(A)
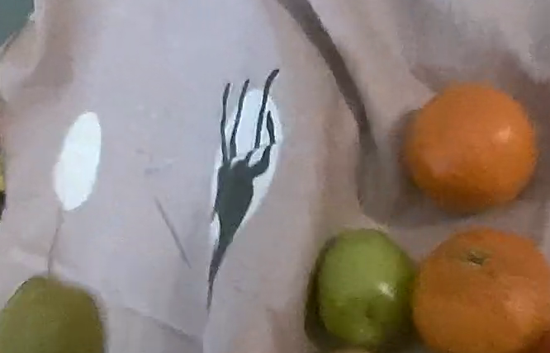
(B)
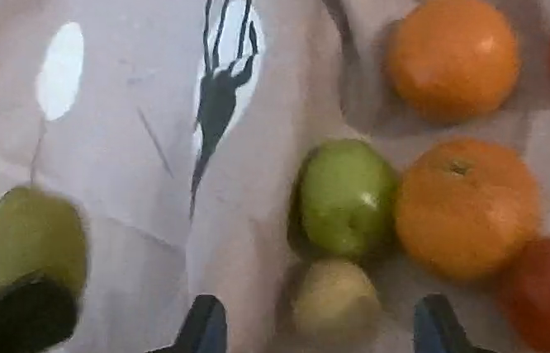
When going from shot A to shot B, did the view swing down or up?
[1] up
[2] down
[2]
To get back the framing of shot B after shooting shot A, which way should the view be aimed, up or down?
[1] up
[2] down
[2]
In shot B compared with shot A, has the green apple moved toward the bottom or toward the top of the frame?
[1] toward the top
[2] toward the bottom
[1]
